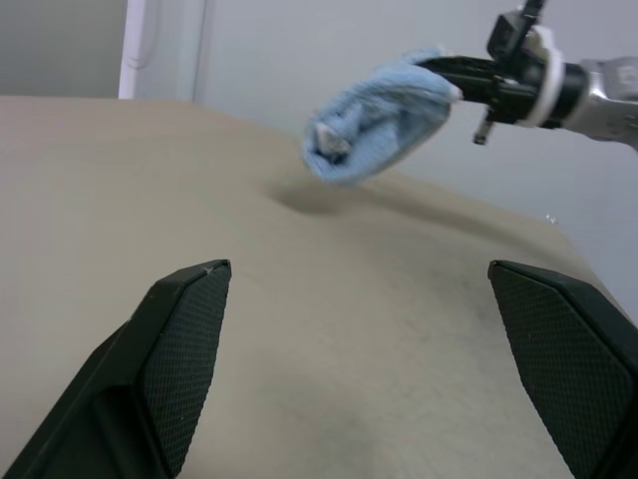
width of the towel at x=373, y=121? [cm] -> The span of the towel at x=373, y=121 from edge to edge is 7.2 centimetres.
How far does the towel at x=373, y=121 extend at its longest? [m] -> The longest side of the towel at x=373, y=121 is approximately 0.141 metres.
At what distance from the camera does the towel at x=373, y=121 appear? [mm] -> From where the picture was taken, the towel at x=373, y=121 is about 335 millimetres away.
